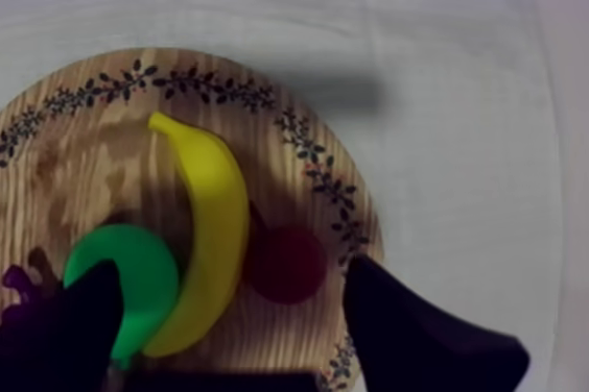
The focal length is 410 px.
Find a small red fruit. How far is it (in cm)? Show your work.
Position in the image: (284, 264)
Edges: (263, 297), (311, 233)
Apparent span = √((311 − 263)² + (297 − 233)²) = 80 px
Real span ≈ 4.8 cm
Depth = focal length × real span / apparent span = 410 × 4.8 / 80 = 24.6 cm
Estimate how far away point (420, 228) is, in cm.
27.6
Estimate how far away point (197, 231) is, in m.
0.228
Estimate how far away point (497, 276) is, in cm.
28.6
